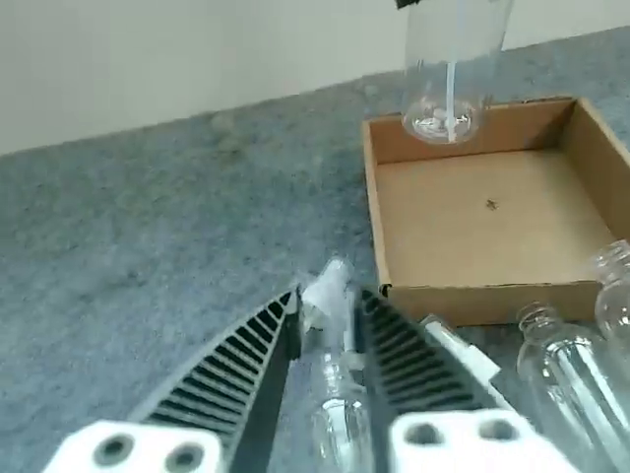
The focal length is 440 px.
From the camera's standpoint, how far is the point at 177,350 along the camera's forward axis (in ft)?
0.850

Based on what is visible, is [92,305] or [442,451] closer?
[442,451]

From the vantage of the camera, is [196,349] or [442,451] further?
[196,349]

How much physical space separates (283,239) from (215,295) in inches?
2.39

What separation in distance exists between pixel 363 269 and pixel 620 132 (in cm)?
23.9

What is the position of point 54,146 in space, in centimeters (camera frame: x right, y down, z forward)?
(-25.1, -8.6, 43.1)

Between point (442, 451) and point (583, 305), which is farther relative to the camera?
point (583, 305)

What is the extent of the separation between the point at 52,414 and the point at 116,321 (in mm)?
60

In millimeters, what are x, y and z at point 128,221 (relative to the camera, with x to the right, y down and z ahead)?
(-143, -11, 342)

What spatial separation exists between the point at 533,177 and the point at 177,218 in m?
0.263

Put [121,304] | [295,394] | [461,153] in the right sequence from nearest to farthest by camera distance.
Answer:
1. [295,394]
2. [121,304]
3. [461,153]

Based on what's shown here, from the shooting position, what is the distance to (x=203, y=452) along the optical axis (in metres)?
0.073

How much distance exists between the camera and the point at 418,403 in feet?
0.284

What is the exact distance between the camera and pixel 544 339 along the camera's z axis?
23.7 cm

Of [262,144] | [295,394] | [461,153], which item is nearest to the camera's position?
[295,394]

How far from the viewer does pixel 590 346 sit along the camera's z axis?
9.07 inches

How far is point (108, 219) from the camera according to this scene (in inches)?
13.65

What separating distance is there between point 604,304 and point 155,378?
0.788 feet

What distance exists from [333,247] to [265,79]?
0.709 ft

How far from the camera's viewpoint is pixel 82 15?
1.209ft

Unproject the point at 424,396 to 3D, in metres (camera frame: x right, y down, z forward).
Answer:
(0.022, 0.032, 0.088)

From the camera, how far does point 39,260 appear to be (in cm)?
32.4

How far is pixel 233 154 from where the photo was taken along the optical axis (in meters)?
0.388
